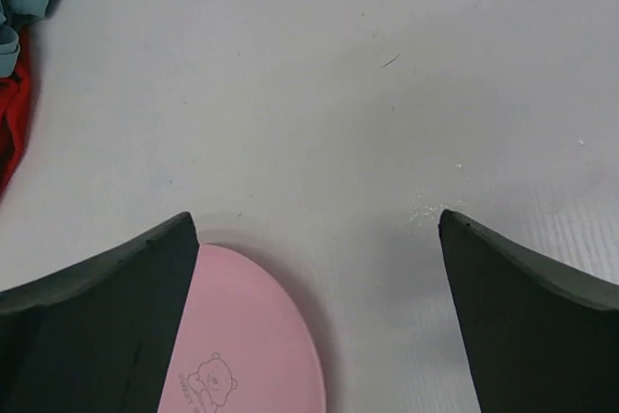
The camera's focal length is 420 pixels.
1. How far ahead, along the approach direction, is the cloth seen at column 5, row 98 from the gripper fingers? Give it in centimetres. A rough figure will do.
approx. 24 cm
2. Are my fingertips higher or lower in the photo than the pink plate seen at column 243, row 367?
higher
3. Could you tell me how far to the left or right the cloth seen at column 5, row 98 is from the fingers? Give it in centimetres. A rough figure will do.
left 32 cm
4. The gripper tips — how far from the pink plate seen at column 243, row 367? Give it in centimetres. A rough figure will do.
approx. 20 cm
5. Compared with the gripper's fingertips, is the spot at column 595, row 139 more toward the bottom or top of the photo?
top
